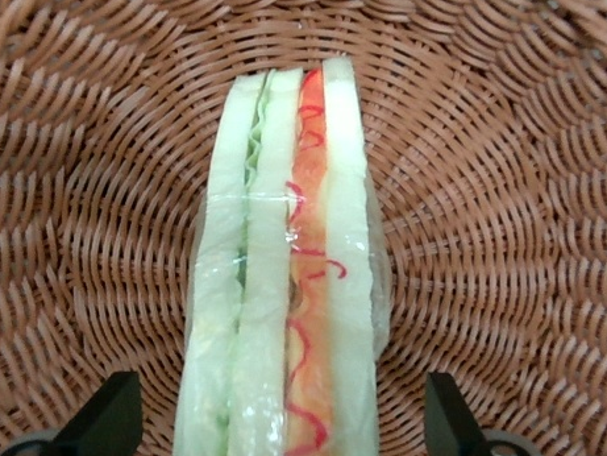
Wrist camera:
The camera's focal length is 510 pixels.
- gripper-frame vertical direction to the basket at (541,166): up
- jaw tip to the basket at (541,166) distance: 139 mm
